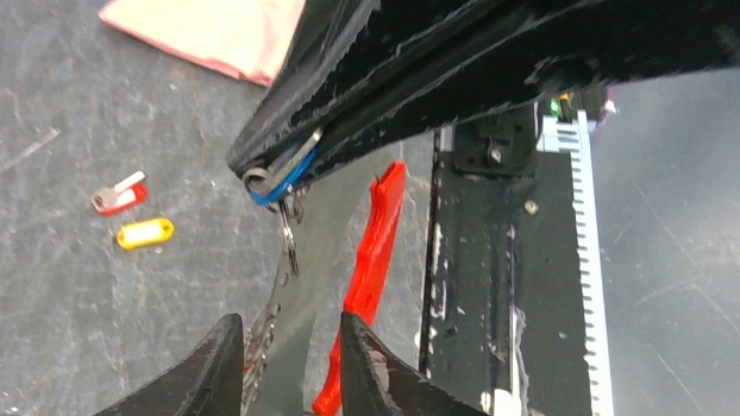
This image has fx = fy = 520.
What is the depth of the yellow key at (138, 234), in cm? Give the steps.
True span: about 4.7 cm
Opposite edges: (118, 240), (172, 226)
Apparent span = sqrt((172 - 118)^2 + (240 - 226)^2) = 56 px
Distance = focal length * true span / apparent span = 520 * 4.7 / 56 = 43.6 cm
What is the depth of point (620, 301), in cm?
38.4
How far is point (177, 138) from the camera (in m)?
0.496
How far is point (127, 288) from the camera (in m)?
0.429
